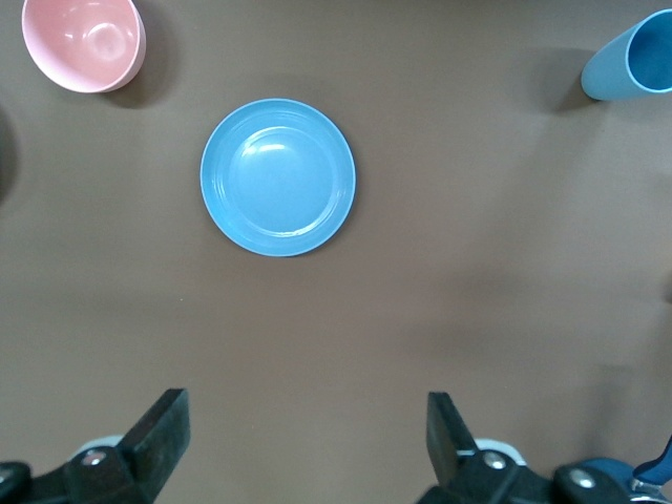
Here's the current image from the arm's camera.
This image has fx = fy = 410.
Query: Which direction, right or left, would a robot push the pink bowl at (87, 44) to get it to the blue plate at (276, 165)?
Result: right
Query: Is the blue plate at (276, 165) too wide to fit between gripper fingers opened all the way to 0.43 meters? (Y/N)
Result: N
Query: Down or up in the picture: which way must the blue plate at (276, 165) go to end up at the pink bowl at (87, 44)?
Result: up
